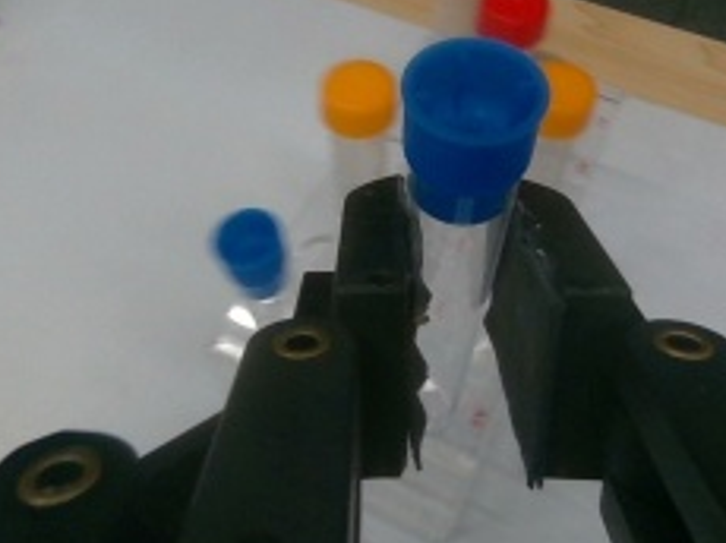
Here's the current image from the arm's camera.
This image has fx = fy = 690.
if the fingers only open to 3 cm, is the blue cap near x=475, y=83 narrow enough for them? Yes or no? Yes.
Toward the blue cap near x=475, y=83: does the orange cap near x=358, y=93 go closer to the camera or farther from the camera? Closer.
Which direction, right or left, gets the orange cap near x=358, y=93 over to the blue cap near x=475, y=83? Right.
